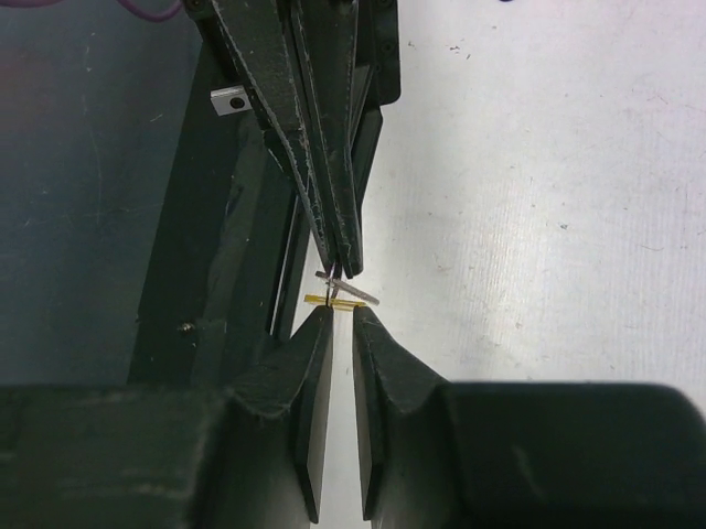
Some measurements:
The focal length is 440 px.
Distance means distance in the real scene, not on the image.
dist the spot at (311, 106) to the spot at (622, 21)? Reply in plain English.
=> Best guess: 41.3 centimetres.
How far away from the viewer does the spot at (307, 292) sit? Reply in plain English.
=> About 40.0 centimetres from the camera.
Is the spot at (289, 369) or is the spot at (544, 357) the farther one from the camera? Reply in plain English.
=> The spot at (544, 357) is further away.
